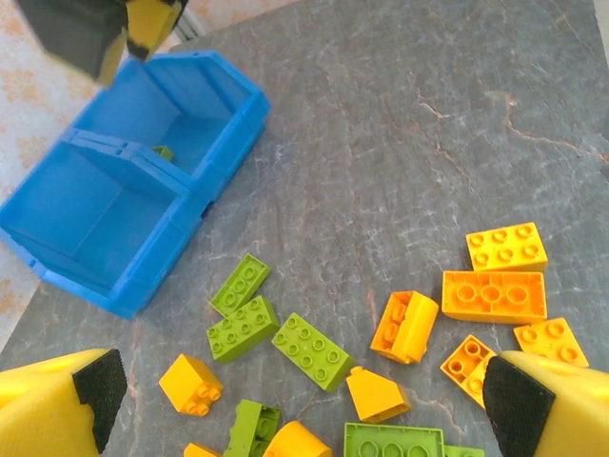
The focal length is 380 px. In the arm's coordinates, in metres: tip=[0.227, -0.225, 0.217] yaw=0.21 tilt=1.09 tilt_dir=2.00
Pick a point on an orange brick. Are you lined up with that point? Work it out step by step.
Orange brick: pixel (550, 338)
Going straight down, the gripper lands at: (427, 436)
Gap right in the picture ≈ 0.087 m
Gap up in the picture ≈ 0.053 m
Picture right, in the arm's axes = (cos(yaw), sin(yaw)) = (cos(0.21), sin(0.21)) = (0.978, 0.208)
Picture up, in the arm's axes = (-sin(yaw), cos(yaw)) = (-0.208, 0.978)
Move = gap right × picture right + gap up × picture up = 0.087 × (0.978, 0.208) + 0.053 × (-0.208, 0.978) = (0.074, 0.070) m
Target = tip + move = (0.227, -0.225) + (0.074, 0.070) = (0.301, -0.155) m
Length of the move = √(0.074² + 0.070²) = 0.102 m
Lined up (within 0.02 m)? 0.102 ≥ 0.02, so no
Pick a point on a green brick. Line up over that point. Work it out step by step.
Green brick: pixel (324, 362)
Going straight down, the gripper lands at: (427, 436)
Gap right in the picture ≈ -0.067 m
Gap up in the picture ≈ 0.054 m
Picture right, in the arm's axes = (cos(yaw), sin(yaw)) = (cos(0.21), sin(0.21)) = (0.978, 0.208)
Picture up, in the arm's axes = (-sin(yaw), cos(yaw)) = (-0.208, 0.978)
Move = gap right × picture right + gap up × picture up = -0.067 × (0.978, 0.208) + 0.054 × (-0.208, 0.978) = (-0.077, 0.039) m
Target = tip + move = (0.227, -0.225) + (-0.077, 0.039) = (0.150, -0.186) m
Length of the move = √((-0.077)² + 0.039²) = 0.086 m
Lined up already (within 0.02 m)? 0.086 ≥ 0.02, so no
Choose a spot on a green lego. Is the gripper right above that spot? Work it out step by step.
Green lego: pixel (254, 321)
Going straight down, the gripper lands at: (427, 436)
Gap right in the picture ≈ -0.131 m
Gap up in the picture ≈ 0.095 m
Picture right, in the arm's axes = (cos(yaw), sin(yaw)) = (cos(0.21), sin(0.21)) = (0.978, 0.208)
Picture up, in the arm's axes = (-sin(yaw), cos(yaw)) = (-0.208, 0.978)
Move = gap right × picture right + gap up × picture up = -0.131 × (0.978, 0.208) + 0.095 × (-0.208, 0.978) = (-0.148, 0.066) m
Target = tip + move = (0.227, -0.225) + (-0.148, 0.066) = (0.079, -0.159) m
Length of the move = √((-0.148)² + 0.066²) = 0.162 m
Lined up (within 0.02 m)? 0.162 ≥ 0.02, so no
